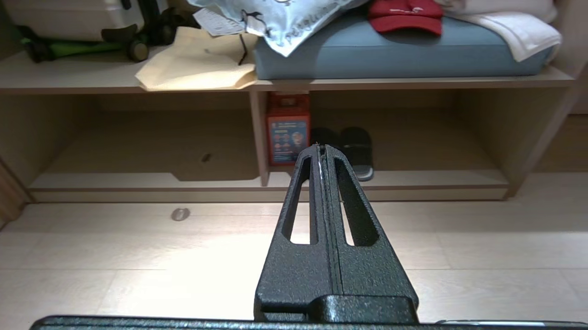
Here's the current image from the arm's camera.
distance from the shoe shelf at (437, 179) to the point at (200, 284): 31.3 inches
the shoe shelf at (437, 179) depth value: 38.6 inches
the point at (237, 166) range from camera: 41.5 inches
